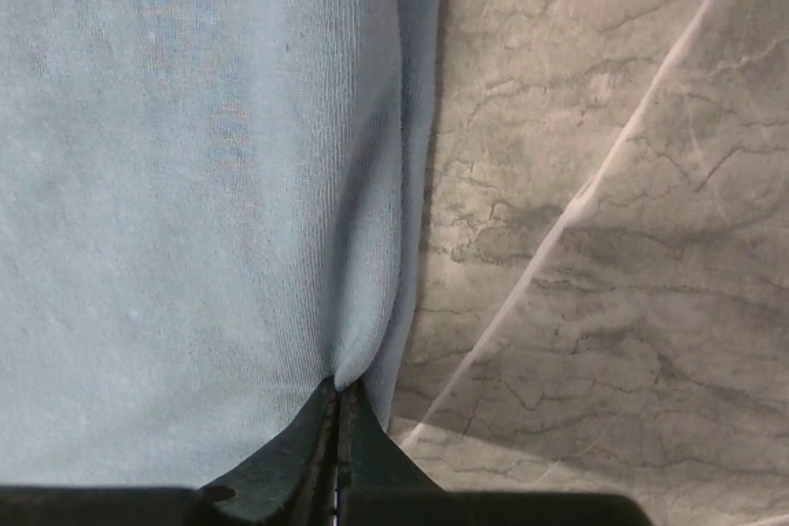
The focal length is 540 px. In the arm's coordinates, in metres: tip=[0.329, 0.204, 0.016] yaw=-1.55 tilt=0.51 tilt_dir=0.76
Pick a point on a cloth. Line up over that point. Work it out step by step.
Cloth: at (168, 191)
Where the gripper would land: (341, 393)
Gap right in the image ~ -0.045 m
Gap up in the image ~ 0.052 m
Image right, in the arm's axes = (cos(yaw), sin(yaw)) = (cos(-1.55), sin(-1.55)) = (0.021, -1.000)
Image up, in the arm's axes = (-sin(yaw), cos(yaw)) = (1.000, 0.021)
Move = gap right * image right + gap up * image up = -0.045 * (0.021, -1.000) + 0.052 * (1.000, 0.021) = (0.051, 0.046) m
Target = tip + move = (0.329, 0.204) + (0.051, 0.046) = (0.380, 0.250) m
Distance to move = sqrt(0.051**2 + 0.046**2) = 0.069 m
Lined up to begin with (within 0.02 m)? 0.069 >= 0.02, so no
